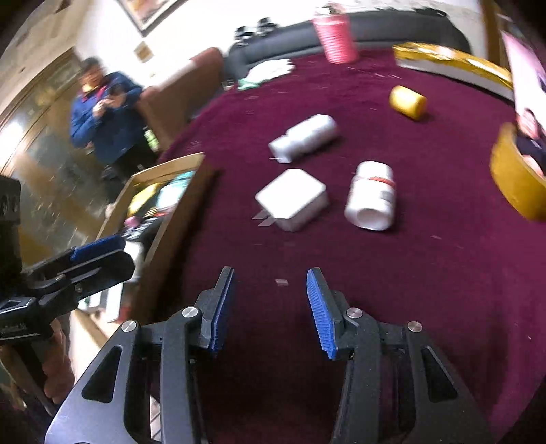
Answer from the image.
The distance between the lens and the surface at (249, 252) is 0.208m.
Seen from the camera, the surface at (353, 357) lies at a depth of 0.054m.
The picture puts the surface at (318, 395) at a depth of 0.114m.
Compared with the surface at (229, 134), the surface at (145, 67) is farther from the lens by 1.270m.
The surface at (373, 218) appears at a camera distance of 0.158m.
